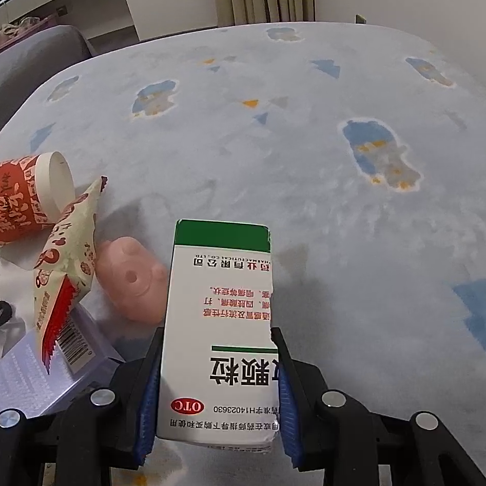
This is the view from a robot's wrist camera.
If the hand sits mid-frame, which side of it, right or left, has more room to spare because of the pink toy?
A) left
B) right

B)

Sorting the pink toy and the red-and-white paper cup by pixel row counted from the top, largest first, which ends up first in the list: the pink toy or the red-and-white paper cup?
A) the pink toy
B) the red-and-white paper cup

A)

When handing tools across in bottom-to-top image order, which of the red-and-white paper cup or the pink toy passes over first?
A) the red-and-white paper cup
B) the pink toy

B)

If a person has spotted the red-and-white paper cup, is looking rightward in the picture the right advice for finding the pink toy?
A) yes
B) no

A)

